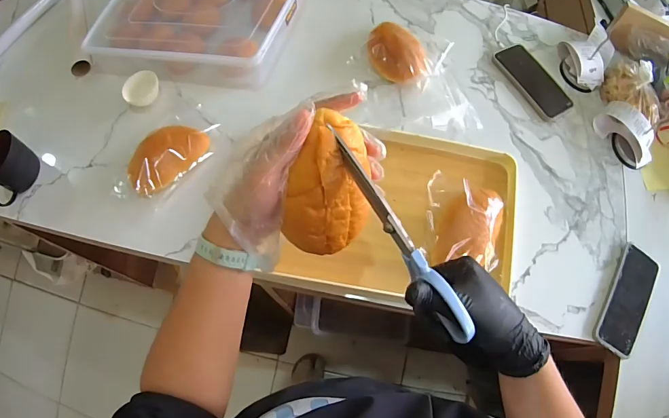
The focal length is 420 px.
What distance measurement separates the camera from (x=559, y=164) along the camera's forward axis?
580 millimetres

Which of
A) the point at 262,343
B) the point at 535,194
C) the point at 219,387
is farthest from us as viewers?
the point at 262,343

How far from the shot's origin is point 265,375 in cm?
124.0

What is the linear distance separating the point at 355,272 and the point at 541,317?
263 mm

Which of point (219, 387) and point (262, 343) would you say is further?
point (262, 343)

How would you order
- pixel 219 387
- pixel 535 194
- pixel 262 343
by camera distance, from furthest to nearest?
pixel 262 343
pixel 535 194
pixel 219 387

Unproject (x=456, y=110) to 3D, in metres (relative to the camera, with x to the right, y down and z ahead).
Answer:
(0.170, -0.140, 0.559)

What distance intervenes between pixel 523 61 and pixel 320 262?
49.2cm

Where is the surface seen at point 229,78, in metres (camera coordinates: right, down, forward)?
(-0.163, -0.208, 0.621)

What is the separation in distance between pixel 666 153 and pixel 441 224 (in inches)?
19.60

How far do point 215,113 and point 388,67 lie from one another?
0.271 m

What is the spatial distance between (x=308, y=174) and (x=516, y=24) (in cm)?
61.3

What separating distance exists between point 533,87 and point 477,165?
0.650ft

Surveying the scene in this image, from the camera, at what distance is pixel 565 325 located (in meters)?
0.497

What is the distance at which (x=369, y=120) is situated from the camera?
0.598 m

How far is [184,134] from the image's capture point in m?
0.570

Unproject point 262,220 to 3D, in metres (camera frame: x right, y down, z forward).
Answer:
(-0.057, 0.009, 0.329)

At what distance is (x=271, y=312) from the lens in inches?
44.50

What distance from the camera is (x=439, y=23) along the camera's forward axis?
681 millimetres

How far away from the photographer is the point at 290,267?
0.519 m

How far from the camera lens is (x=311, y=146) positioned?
0.299m

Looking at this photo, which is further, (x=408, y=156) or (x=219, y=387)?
(x=408, y=156)
